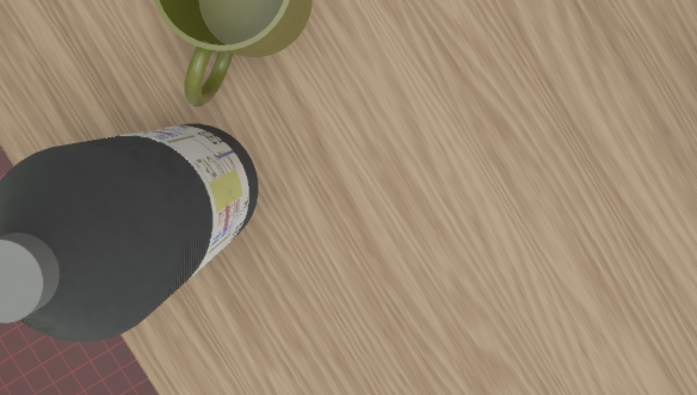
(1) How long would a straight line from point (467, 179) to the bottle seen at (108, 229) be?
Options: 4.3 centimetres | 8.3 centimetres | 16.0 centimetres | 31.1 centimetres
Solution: 31.1 centimetres
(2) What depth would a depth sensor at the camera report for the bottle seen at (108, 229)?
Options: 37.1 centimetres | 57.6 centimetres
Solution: 37.1 centimetres
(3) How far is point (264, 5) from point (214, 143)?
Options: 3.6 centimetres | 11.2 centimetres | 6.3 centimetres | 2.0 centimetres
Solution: 11.2 centimetres
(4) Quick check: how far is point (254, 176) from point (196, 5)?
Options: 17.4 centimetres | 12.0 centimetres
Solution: 12.0 centimetres
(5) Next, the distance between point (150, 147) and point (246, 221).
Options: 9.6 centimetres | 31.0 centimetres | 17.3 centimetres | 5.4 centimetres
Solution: 17.3 centimetres
